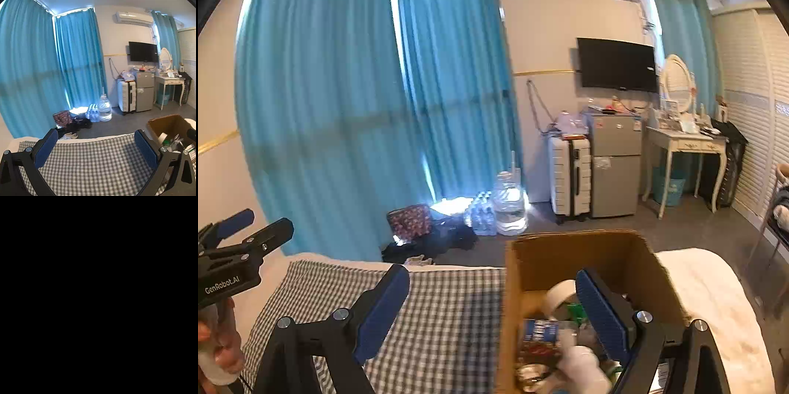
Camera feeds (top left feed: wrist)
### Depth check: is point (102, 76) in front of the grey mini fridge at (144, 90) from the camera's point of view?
No

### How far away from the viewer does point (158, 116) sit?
Roughly 1.505 meters.

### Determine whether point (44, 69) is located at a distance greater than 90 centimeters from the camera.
Yes

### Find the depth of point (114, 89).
1.995 meters.

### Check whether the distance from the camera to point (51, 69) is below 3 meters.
Yes

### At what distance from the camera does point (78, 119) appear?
Close to 1.648 meters.

